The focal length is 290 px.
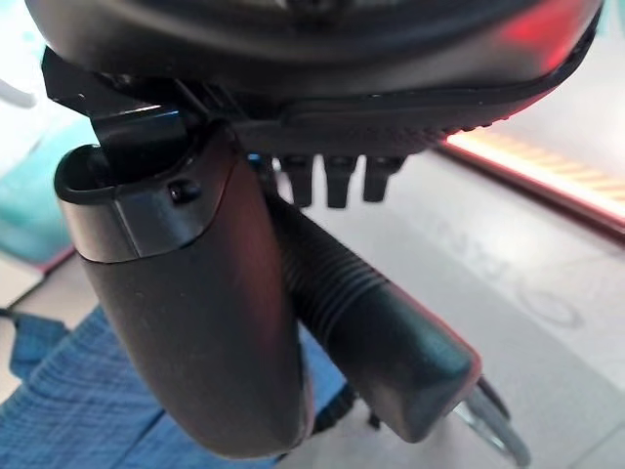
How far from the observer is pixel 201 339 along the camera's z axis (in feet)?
0.20

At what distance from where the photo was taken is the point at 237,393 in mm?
67

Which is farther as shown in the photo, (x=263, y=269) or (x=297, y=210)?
(x=297, y=210)

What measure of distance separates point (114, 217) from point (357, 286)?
0.166 ft

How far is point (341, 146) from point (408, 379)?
0.05 meters

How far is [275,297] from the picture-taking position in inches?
2.73

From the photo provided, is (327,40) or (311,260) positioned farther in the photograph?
(311,260)

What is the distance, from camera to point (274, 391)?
0.07 meters

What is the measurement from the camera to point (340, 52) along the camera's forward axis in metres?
0.05

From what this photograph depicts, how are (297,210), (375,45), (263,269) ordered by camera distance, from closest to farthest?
(375,45), (263,269), (297,210)

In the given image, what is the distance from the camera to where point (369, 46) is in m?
0.04

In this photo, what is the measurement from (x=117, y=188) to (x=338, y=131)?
45mm

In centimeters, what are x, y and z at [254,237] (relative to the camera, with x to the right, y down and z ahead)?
(-1.2, -0.1, 6.3)

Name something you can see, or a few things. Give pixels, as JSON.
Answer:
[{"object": "ribbed grip", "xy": [360, 313]}]

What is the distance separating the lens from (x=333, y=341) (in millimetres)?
70

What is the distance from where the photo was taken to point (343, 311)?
0.07 metres

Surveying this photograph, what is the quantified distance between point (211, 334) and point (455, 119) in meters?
0.07

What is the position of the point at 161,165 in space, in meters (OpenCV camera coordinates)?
(-0.029, -0.015, 0.057)
